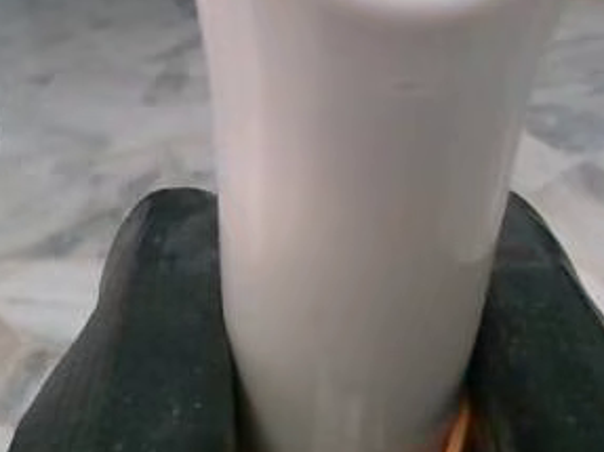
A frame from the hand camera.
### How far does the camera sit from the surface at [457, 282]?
6.3 centimetres

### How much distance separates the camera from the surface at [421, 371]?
6.5 centimetres

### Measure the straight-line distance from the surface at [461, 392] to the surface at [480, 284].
1.1 centimetres

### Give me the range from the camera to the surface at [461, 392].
7.3 centimetres

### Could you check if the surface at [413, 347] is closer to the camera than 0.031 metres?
Nope

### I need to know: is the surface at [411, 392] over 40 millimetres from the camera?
Yep

